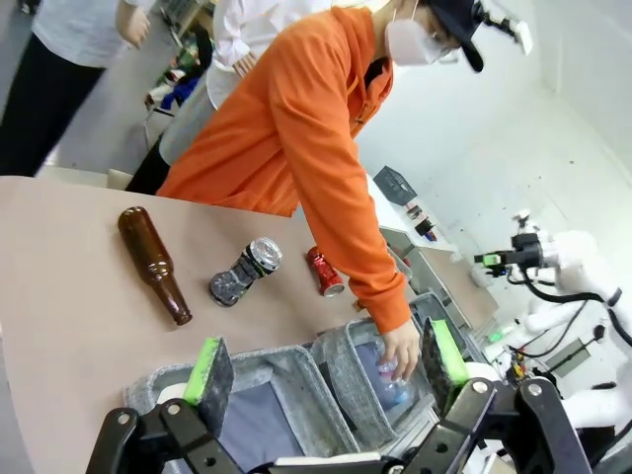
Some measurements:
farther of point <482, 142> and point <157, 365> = point <482, 142>
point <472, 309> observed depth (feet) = 6.7
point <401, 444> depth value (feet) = 2.8
